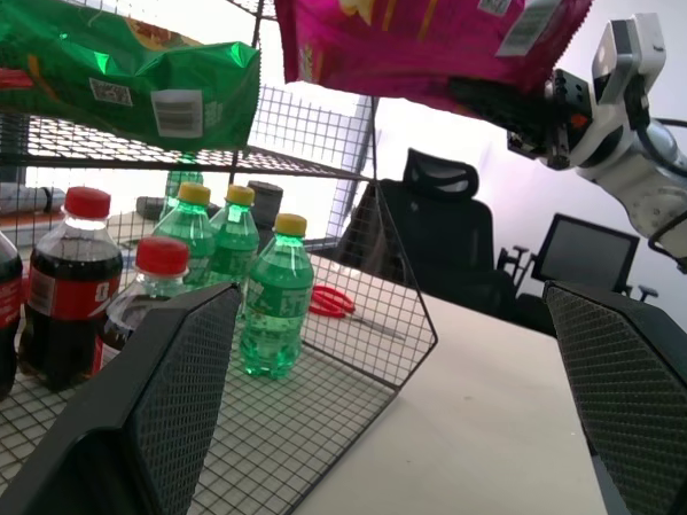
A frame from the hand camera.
Looking at this photo, is point <91, 344> or point <643, 371> farther from where the picture was taken?
Answer: Point <91, 344>, it's more distant.
Point <658, 480> is how far from the camera?
Answer: Close to 6.6 cm.
How much is the distance from point <215, 414> to point <658, 480>?
Answer: Looks like 7.4 cm.
Compare point <26, 390> with point <215, 414>: which one is closer to the camera?
Answer: Point <215, 414>, I think.
point <4, 405> vs point <203, 397>, which is further away
Answer: My answer is point <4, 405>.
How far is point <203, 397> away from point <91, 344>?
Answer: That's roughly 31.4 cm.
